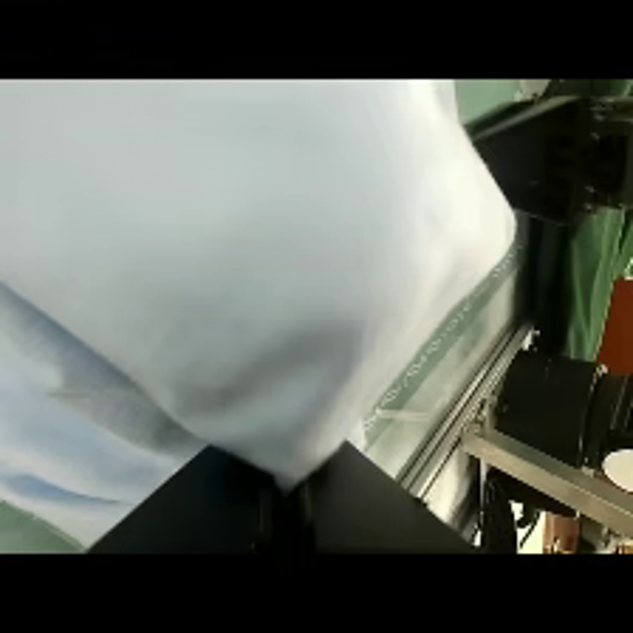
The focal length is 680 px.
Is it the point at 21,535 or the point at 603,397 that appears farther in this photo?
the point at 603,397

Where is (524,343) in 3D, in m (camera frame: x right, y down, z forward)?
(0.220, 0.015, 0.651)

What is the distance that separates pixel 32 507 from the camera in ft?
0.655

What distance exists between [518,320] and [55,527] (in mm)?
516

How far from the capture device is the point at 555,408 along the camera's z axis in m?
0.583

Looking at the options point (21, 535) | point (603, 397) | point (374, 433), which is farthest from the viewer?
point (603, 397)

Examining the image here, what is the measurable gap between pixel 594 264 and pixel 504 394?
16.8 centimetres

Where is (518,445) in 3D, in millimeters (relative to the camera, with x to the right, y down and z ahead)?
(187, 99, 569)

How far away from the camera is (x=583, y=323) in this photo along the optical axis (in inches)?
27.22

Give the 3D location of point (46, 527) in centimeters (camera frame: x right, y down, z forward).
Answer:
(-7.5, 6.0, 20.5)

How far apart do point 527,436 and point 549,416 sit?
0.026m

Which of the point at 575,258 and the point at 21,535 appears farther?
the point at 575,258

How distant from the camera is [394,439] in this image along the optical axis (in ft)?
1.456

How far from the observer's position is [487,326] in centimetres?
56.0

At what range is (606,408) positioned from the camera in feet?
1.852

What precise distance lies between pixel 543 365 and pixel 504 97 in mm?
243

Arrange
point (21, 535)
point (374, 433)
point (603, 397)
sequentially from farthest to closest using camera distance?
1. point (603, 397)
2. point (374, 433)
3. point (21, 535)

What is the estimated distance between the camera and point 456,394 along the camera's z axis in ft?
1.735

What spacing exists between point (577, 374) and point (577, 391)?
1.8 centimetres

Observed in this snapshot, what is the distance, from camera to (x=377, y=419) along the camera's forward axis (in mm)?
417

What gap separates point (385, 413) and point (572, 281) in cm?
33.9

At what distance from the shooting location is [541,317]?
2.233 feet

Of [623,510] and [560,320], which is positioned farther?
[560,320]
